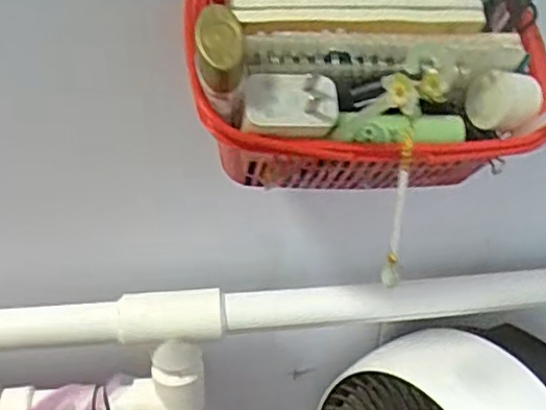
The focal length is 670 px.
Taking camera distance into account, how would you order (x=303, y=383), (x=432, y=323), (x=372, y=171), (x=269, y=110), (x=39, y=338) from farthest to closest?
1. (x=303, y=383)
2. (x=432, y=323)
3. (x=39, y=338)
4. (x=372, y=171)
5. (x=269, y=110)

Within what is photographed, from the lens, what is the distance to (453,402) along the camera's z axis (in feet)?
1.619

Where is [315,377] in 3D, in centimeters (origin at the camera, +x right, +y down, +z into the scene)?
(4.4, 17.6, 68.8)

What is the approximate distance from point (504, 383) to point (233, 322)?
214 millimetres

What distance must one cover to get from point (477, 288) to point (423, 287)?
49 mm

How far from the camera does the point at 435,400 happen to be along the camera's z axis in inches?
19.70

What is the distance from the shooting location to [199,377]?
1.825ft

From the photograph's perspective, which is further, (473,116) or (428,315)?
(428,315)

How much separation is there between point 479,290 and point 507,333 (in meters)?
0.058

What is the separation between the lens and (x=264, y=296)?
54.3cm

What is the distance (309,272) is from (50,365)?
0.224 meters

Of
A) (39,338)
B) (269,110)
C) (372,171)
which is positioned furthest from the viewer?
(39,338)

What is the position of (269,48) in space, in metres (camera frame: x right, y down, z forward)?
(-0.002, -0.085, 0.367)

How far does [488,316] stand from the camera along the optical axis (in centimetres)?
57.4

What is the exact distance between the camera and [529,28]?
0.412 meters

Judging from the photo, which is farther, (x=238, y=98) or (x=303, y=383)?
(x=303, y=383)

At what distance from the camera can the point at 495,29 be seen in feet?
1.323

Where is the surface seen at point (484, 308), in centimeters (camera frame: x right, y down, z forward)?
(17.9, 8.7, 56.4)

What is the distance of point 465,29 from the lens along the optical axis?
0.395m

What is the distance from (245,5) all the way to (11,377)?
0.365 metres

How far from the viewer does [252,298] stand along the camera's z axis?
54.3cm

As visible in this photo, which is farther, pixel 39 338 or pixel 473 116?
pixel 39 338
